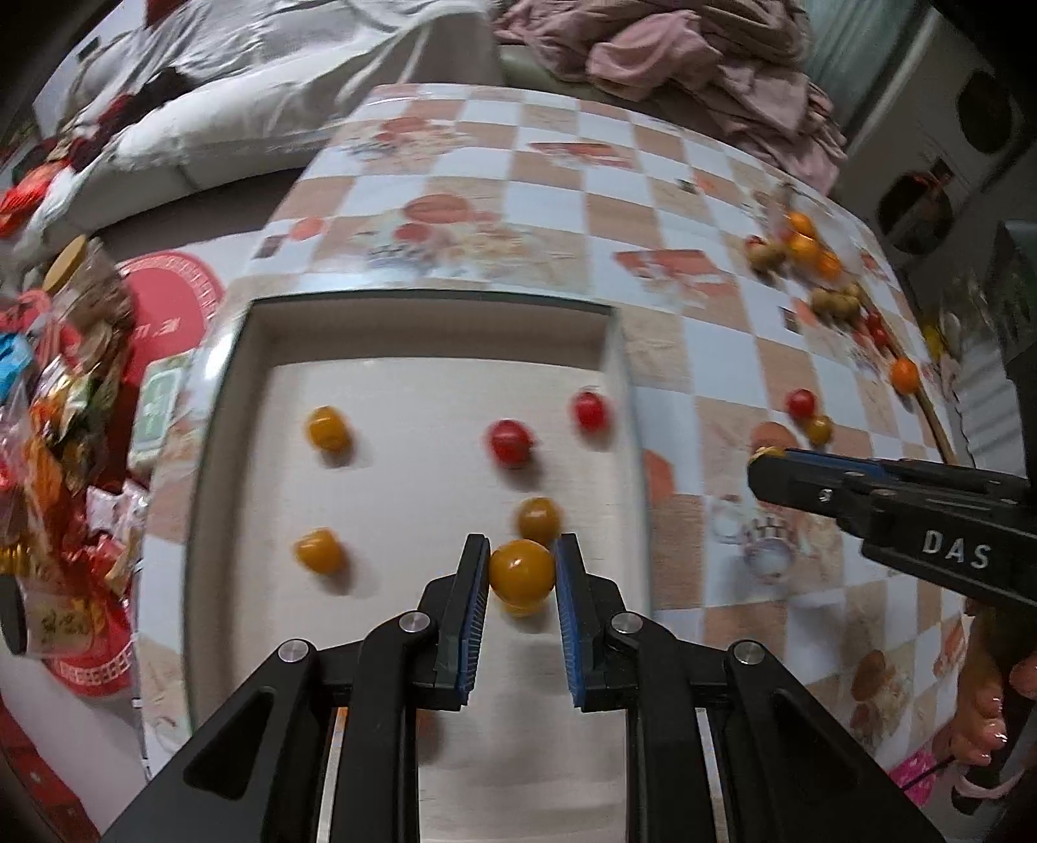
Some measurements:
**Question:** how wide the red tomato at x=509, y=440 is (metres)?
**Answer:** I'd say 0.019 metres.

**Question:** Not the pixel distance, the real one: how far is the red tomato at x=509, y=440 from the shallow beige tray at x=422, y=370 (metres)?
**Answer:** Straight line: 0.068 metres.

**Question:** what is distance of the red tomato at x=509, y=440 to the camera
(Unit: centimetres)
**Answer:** Depth: 18.3 centimetres.

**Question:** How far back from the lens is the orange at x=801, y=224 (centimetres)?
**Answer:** About 30.1 centimetres from the camera.

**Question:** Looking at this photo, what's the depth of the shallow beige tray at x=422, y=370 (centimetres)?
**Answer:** It's 21.2 centimetres away.

